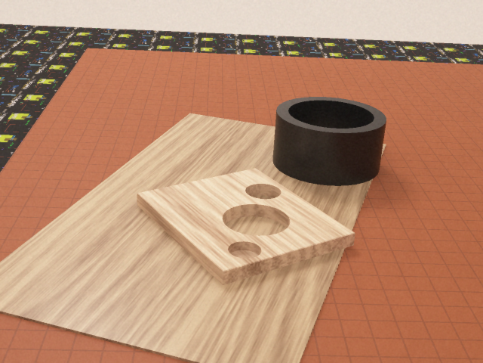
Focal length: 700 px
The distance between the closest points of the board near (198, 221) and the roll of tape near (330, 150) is 29 millimetres.
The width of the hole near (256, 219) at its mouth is 50 millimetres.
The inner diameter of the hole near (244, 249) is 23 millimetres.
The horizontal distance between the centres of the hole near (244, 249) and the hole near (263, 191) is 95 millimetres.
